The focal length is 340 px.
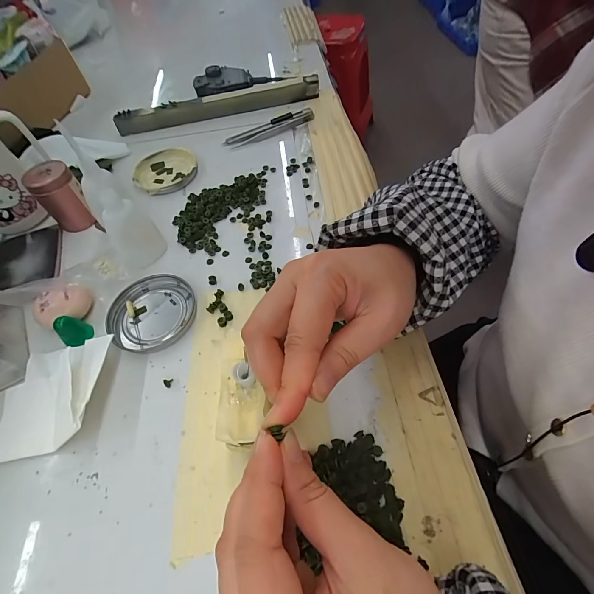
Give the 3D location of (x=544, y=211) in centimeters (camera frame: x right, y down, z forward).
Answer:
(16.9, -5.9, 23.1)

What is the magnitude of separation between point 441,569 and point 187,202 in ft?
1.300

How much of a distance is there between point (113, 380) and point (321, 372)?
0.202 meters

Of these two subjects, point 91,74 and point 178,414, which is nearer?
point 178,414

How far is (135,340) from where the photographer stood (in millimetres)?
300

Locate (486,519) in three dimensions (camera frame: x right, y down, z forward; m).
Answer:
(0.117, 0.138, 0.209)

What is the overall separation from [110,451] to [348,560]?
200mm

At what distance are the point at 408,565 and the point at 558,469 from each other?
0.145m

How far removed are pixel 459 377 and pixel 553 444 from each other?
17.9cm

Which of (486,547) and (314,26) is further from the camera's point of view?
(314,26)

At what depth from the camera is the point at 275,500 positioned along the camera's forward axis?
132mm

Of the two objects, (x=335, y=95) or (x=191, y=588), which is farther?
(x=335, y=95)

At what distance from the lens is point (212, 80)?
50.9 cm

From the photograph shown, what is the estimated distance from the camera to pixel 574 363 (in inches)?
7.85

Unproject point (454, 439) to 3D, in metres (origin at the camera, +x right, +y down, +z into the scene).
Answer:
(0.109, 0.099, 0.234)

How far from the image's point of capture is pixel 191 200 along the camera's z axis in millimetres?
400

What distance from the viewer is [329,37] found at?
4.565 ft

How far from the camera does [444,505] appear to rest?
0.213 meters

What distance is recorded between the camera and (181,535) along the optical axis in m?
0.217

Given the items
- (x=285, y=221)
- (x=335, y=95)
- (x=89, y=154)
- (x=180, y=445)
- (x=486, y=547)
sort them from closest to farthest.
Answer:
(x=486, y=547) < (x=180, y=445) < (x=285, y=221) < (x=89, y=154) < (x=335, y=95)

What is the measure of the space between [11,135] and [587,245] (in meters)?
0.520

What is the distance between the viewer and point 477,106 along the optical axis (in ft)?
2.991

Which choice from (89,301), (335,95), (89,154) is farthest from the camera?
(335,95)
